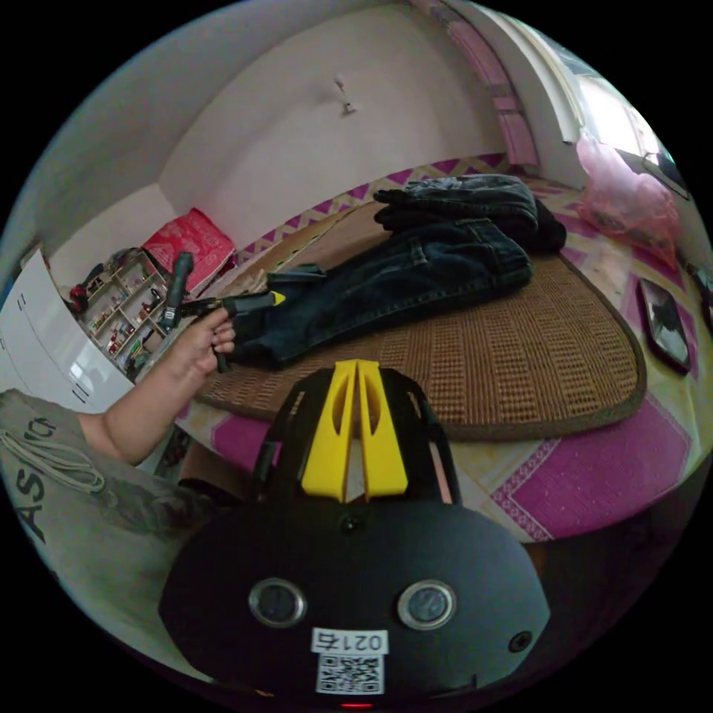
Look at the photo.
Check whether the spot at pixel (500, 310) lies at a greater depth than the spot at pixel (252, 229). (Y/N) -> N
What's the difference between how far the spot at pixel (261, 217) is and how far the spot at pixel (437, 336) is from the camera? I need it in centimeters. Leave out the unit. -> 161.6
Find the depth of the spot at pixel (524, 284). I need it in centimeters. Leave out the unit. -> 24.3
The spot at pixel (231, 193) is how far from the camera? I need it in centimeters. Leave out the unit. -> 165.9
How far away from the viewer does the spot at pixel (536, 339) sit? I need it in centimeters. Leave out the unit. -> 19.8
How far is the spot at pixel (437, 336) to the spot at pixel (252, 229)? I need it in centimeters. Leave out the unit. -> 269.4
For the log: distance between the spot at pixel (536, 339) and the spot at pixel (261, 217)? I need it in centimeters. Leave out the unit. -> 266.4
